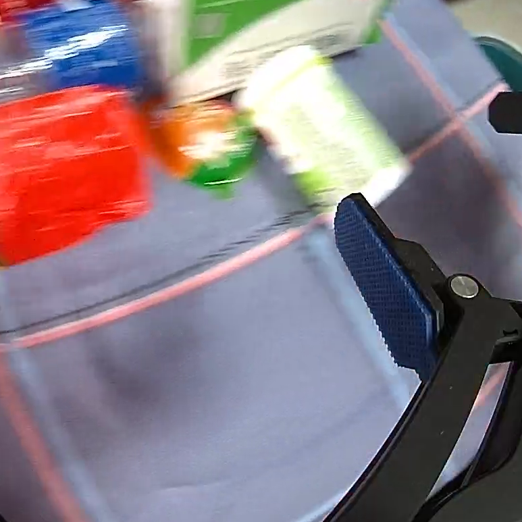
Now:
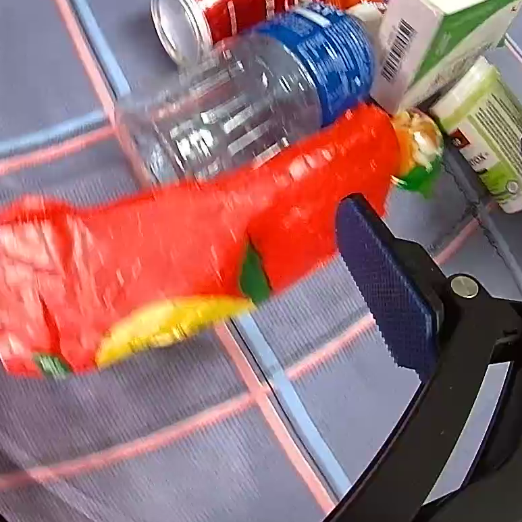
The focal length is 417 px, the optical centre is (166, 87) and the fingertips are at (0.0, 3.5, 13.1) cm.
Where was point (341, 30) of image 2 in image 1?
[98, 13]
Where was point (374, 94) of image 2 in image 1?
[146, 81]
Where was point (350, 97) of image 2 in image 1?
[89, 79]
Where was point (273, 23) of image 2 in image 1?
[39, 10]
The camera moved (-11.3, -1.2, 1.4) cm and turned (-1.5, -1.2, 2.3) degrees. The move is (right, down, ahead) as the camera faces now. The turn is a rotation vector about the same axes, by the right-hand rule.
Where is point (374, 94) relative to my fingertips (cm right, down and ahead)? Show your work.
Match in image 1: (146, 81)
Lens distortion: too large to triangulate
Depth by eye ~ 20.6 cm
Right of the camera ~ 11.3 cm
Down from the camera ~ 0.4 cm
From the fingertips = (right, down, depth) - fingertips = (11.3, 0.4, 20.6) - (0.0, 3.5, 13.1) = (11.3, -3.1, 7.5) cm
Would the fingertips close on that exact spot? no
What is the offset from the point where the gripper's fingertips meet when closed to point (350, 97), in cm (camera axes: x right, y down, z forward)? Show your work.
Match in image 1: (89, 79)
Lens distortion: significant, but it mostly cancels in the depth
Corrected for the turn = (89, 79) rotated by (1.5, 1.2, -2.3) degrees = (97, 71)
Shift in x = 97 - 350 = -253 px
Pixels from centre = 97 - 166 = -69 px
Depth = (focal length * move right - pixels from centre * move ahead) / shift = (417 * (-11.3) - (-69) * 1.4) / (-253) = (-4712.1 - (-96.6)) / (-253) = -4615.5 / (-253) = 18.2 cm
Right of the camera ~ 8.6 cm
Down from the camera ~ 0.5 cm
From the fingertips = (right, down, depth) - fingertips = (8.6, 0.5, 18.2) - (0.0, 3.5, 13.1) = (8.6, -3.0, 5.1) cm
Would the fingertips close on that exact spot? no
